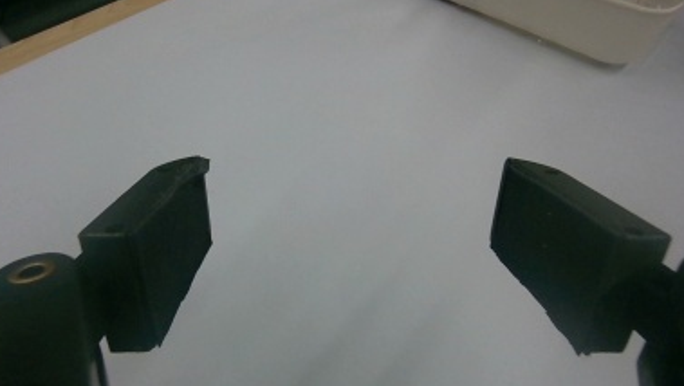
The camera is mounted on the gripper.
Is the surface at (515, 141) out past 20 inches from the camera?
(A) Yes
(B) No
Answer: (B)
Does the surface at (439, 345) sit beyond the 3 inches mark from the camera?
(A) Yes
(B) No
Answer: (A)
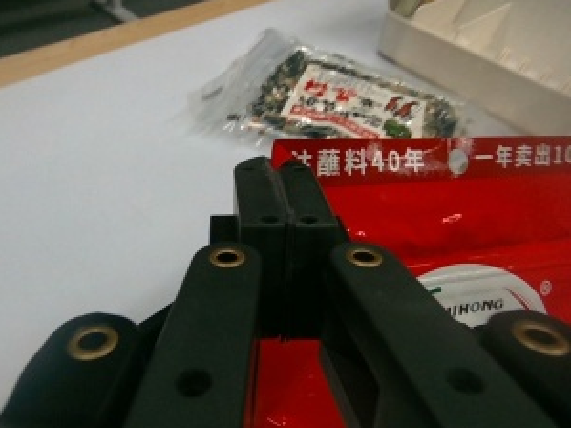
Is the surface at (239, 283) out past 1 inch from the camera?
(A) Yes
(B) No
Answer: (A)
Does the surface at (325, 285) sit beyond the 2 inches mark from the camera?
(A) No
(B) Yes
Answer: (B)
